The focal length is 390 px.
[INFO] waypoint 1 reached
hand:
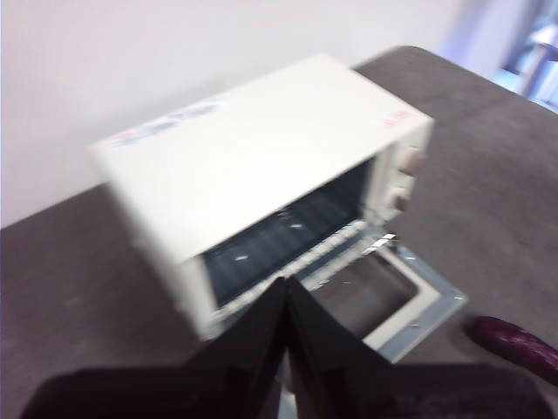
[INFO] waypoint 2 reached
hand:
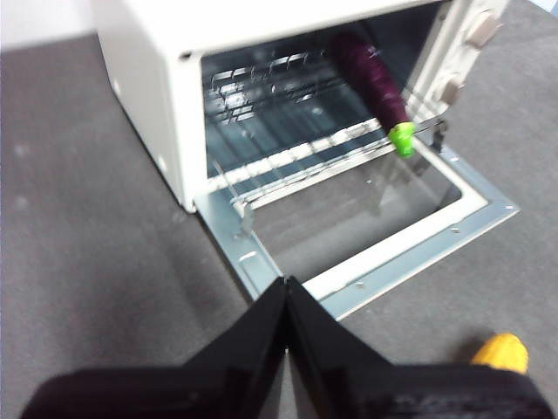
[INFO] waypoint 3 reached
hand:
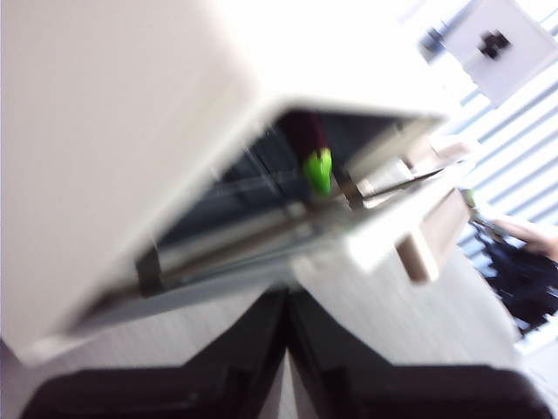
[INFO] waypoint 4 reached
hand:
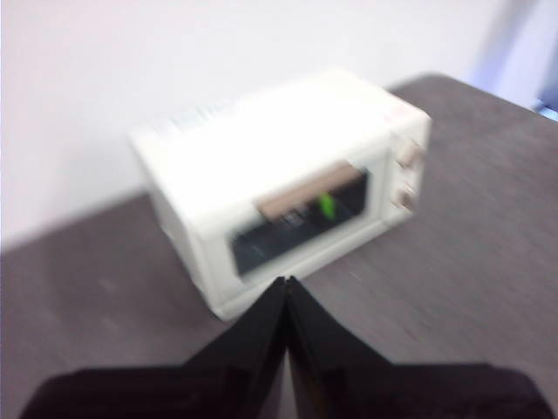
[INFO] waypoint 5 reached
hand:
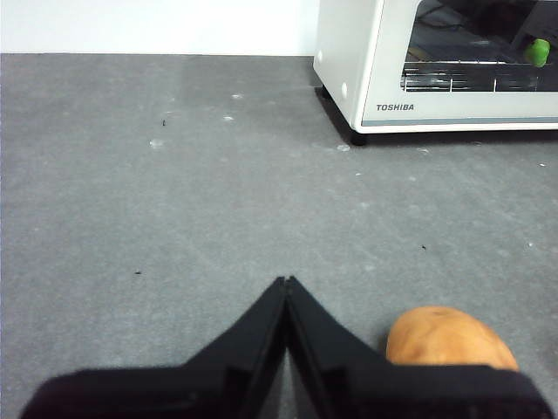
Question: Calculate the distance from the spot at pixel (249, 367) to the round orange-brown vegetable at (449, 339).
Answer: 0.137 metres

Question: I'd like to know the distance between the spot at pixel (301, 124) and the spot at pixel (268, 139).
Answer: 0.060 metres

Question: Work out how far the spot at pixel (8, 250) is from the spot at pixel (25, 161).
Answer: 0.133 metres

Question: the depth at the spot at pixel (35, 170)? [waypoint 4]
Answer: 0.673 metres

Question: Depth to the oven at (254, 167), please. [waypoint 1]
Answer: 0.441 metres

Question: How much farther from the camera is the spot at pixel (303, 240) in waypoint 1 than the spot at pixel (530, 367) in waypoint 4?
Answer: 0.121 metres

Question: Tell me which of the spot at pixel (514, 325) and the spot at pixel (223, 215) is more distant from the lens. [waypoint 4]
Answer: The spot at pixel (514, 325)

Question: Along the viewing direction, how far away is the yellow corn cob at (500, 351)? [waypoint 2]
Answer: 0.328 metres

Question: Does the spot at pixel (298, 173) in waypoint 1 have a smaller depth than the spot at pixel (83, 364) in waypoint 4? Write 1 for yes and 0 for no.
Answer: 1

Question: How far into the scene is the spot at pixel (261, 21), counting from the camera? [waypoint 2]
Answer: 0.267 metres

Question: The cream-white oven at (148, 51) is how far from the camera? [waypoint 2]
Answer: 0.270 metres

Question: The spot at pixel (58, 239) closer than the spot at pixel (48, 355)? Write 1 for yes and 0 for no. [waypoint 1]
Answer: 0

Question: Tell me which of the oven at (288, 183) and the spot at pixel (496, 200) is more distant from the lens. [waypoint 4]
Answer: The spot at pixel (496, 200)

